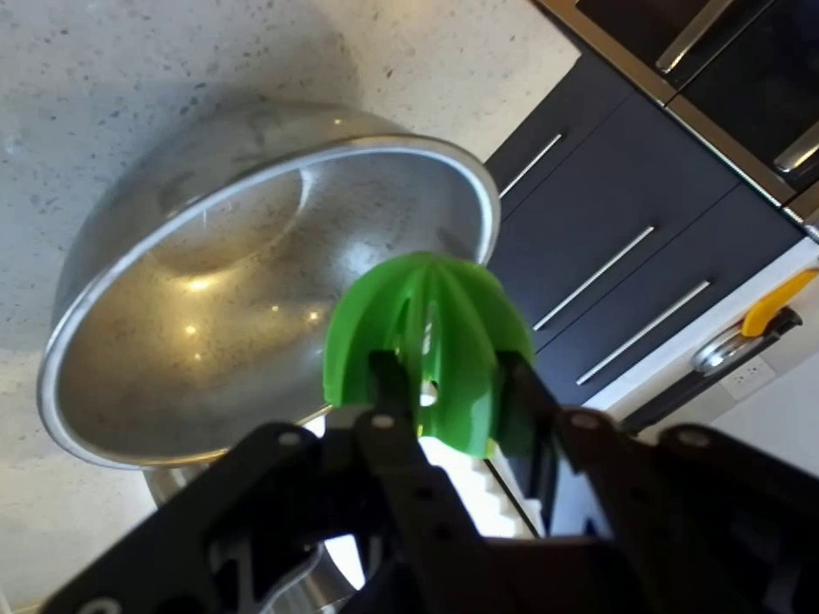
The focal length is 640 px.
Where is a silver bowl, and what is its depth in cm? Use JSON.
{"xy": [296, 192], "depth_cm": 29.7}
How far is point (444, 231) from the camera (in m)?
0.291
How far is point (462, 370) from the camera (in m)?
0.159
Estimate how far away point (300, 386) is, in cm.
32.5
